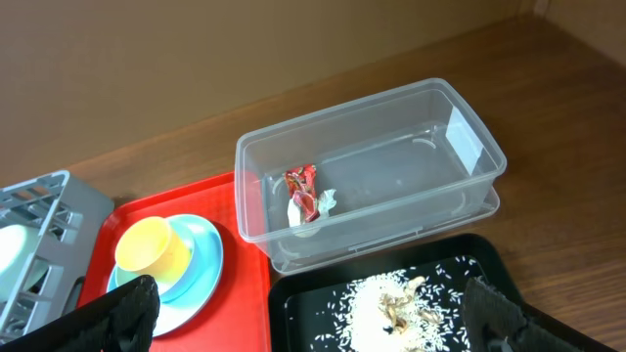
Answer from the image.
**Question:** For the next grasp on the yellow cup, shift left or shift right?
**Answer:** Left.

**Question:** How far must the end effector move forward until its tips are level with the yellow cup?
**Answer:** It's 248 mm.

